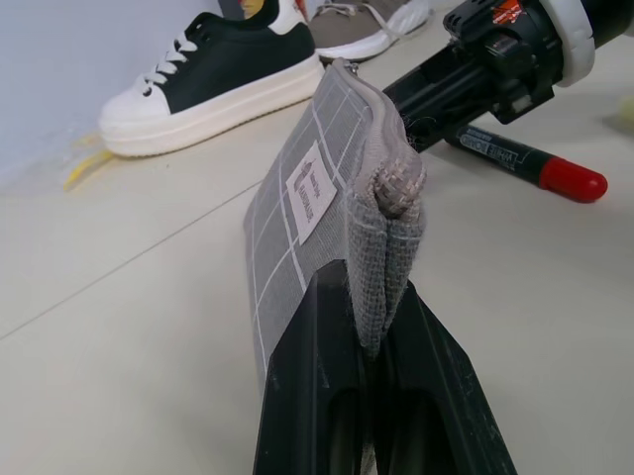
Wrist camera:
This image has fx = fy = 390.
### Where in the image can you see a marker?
<525, 164>

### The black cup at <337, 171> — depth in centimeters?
Black cup not found

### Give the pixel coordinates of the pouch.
<306, 199>

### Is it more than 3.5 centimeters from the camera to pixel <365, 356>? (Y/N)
Y

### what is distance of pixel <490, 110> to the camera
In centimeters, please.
21.2 centimeters

